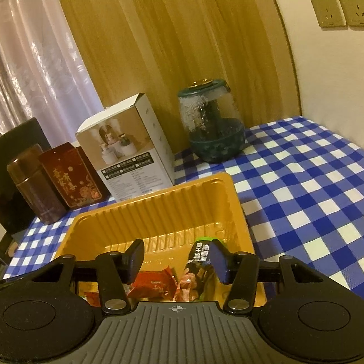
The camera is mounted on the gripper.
Input: the camera and the pouch @ [199, 256] less than 60 centimetres apart?
A. Yes
B. No
Output: A
Input: The tray @ [149, 204] and the pouch @ [199, 256]: distance?
A. 11.2 centimetres
B. 5.2 centimetres
Output: A
Input: How far away from the viewer does the red packet @ [154, 284] sit?
A. 21.6 centimetres
B. 10.0 centimetres
Output: A
Input: The point at [224, 78] is how far from the camera?
A. 30.5 centimetres
B. 46.4 centimetres
Output: B
Input: Quick one: depth of the tray @ [149, 204]?
A. 30.9 centimetres
B. 307.4 centimetres
C. 66.4 centimetres
D. 142.9 centimetres
Output: A
